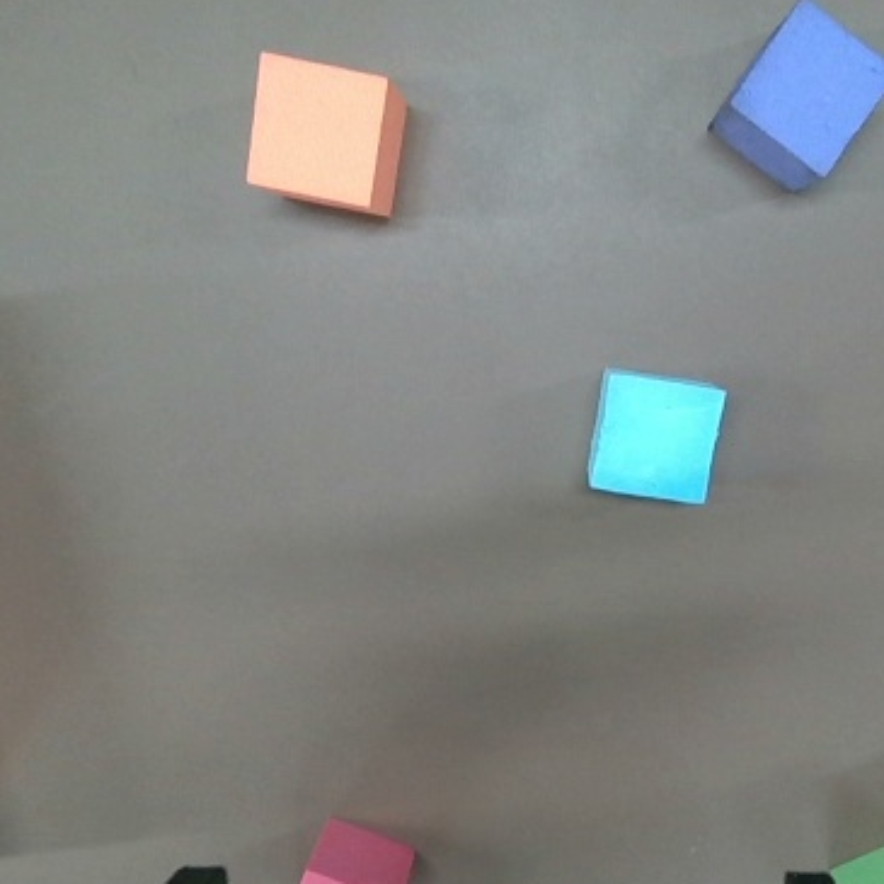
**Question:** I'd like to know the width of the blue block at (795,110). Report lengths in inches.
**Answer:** 2.3 in

